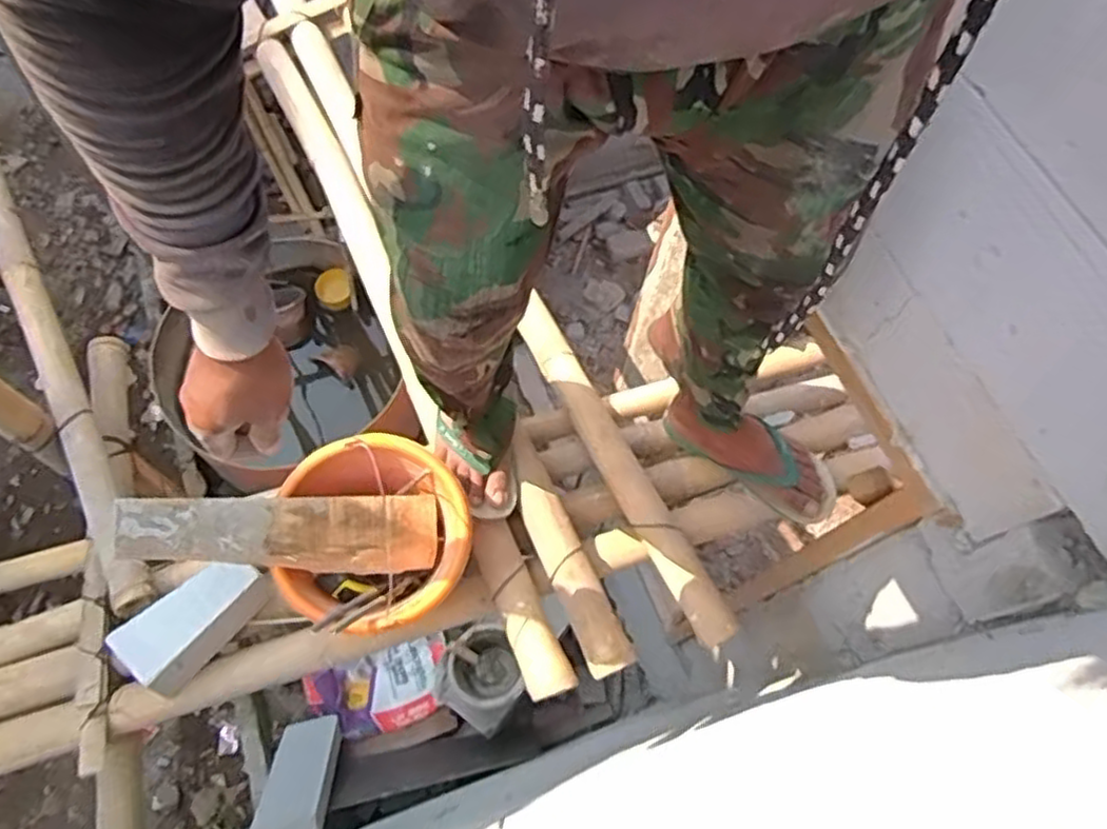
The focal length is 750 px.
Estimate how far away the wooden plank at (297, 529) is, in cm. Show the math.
Edges: (113, 537), (440, 533)
Physical span ≈ 41.2 cm
Span in the image = √((440 - 113)² + (537 - 533)²) = 327 px
Distance = focal length · physical span / span in the image = 750 · 41.2 / 327 = 94.5 cm
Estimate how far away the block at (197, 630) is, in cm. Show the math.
Edges: (129, 676), (251, 566)
Physical span ≈ 22.6 cm
Span in the image = √((251 - 129)² + (676 - 566)²) = 164 px
Distance = focal length · physical span / span in the image = 750 · 22.6 / 164 = 103.4 cm
